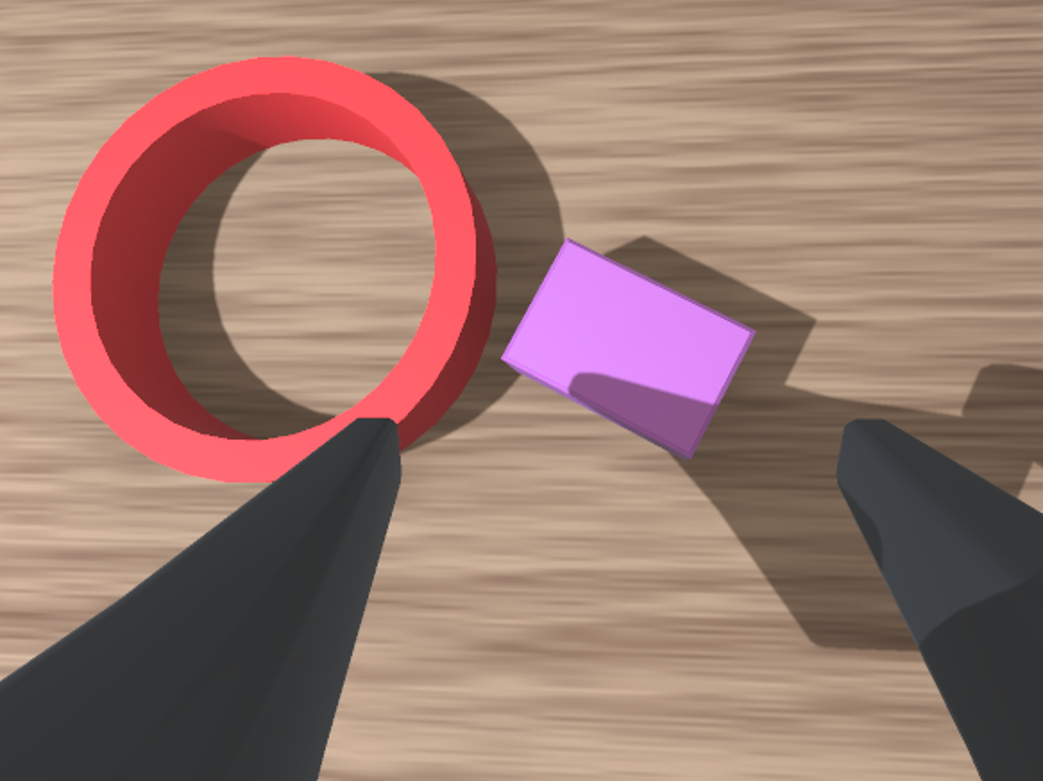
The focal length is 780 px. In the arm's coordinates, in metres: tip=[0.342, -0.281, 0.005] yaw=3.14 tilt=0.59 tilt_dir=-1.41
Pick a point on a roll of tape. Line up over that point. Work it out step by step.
Roll of tape: pixel (160, 193)
Going straight down, the gripper lands at: (626, 456)
Gap right in the picture ≈ -0.109 m
Gap up in the picture ≈ 0.061 m
Picture right, in the arm's axes = (cos(yaw), sin(yaw)) = (cos(3.14), sin(3.14)) = (-1.000, 0.002)
Picture up, in the arm's axes = (-sin(yaw), cos(yaw)) = (-0.002, -1.000)
Move = gap right × picture right + gap up × picture up = -0.109 × (-1.000, 0.002) + 0.061 × (-0.002, -1.000) = (0.109, -0.061) m
Target = tip + move = (0.342, -0.281) + (0.109, -0.061) = (0.451, -0.342) m
Length of the move = √(0.109² + (-0.061)²) = 0.125 m
Already lined up (within 0.02 m)? 0.125 ≥ 0.02, so no
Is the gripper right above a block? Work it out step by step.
Block: pixel (628, 349)
Going straight down, the gripper lands at: (626, 456)
Gap right in the picture ≈ 0.001 m
Gap up in the picture ≈ 0.021 m
Picture right, in the arm's axes = (cos(yaw), sin(yaw)) = (cos(3.14), sin(3.14)) = (-1.000, 0.002)
Picture up, in the arm's axes = (-sin(yaw), cos(yaw)) = (-0.002, -1.000)
Move = gap right × picture right + gap up × picture up = 0.001 × (-1.000, 0.002) + 0.021 × (-0.002, -1.000) = (-0.001, -0.021) m
Target = tip + move = (0.342, -0.281) + (-0.001, -0.021) = (0.341, -0.302) m
Length of the move = √((-0.001)² + (-0.021)²) = 0.021 m
Lined up (within 0.02 m)? 0.021 ≥ 0.02, so no
